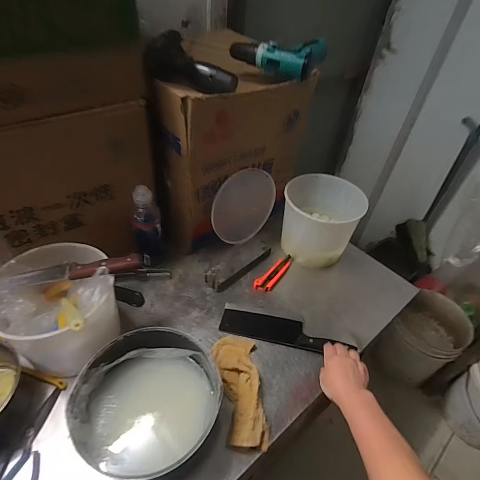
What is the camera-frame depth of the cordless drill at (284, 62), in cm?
74.9
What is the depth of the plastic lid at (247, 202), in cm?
88.9
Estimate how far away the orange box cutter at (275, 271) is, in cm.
85.4
